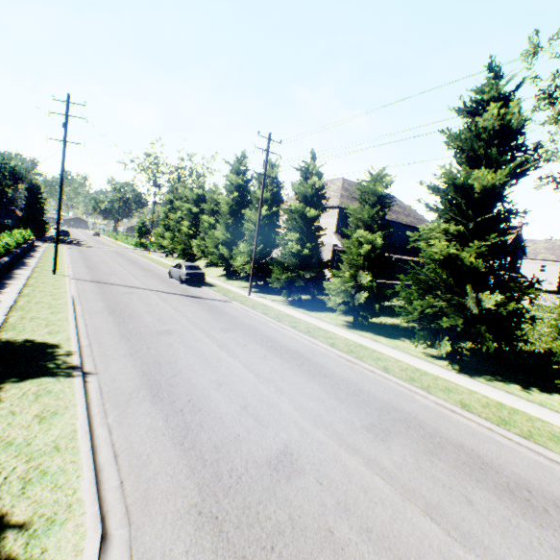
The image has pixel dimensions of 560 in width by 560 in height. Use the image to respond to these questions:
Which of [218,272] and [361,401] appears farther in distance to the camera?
[218,272]

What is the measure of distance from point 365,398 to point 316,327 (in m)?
7.29

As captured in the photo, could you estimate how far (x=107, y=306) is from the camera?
14770 millimetres

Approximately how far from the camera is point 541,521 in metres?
5.34

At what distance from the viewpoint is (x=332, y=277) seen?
1899 centimetres

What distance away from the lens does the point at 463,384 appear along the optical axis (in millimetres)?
10872

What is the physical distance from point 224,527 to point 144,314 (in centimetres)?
1160

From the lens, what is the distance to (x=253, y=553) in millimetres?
4010

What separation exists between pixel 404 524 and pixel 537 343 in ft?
54.0

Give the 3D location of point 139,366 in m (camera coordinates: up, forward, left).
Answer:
(-2.50, 8.87, 4.06)

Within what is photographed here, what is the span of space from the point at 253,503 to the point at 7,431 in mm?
4465

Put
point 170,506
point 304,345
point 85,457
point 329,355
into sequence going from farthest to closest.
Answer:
point 304,345 > point 329,355 > point 85,457 > point 170,506

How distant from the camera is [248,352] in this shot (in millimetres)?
11306

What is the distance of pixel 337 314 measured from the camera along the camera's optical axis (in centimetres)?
1744

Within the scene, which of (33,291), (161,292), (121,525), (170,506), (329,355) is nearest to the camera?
(121,525)

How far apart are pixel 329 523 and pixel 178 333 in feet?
29.9

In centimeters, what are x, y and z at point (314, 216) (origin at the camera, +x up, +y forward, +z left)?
(432, 2090, -235)

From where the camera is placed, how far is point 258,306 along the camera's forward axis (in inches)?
761

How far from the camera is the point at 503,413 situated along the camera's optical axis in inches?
355

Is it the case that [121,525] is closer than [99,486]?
Yes

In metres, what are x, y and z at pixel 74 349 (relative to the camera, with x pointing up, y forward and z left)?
(-2.08, 9.14, 6.18)

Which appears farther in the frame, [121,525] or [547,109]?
[547,109]

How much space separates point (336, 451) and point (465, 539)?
2.28 m
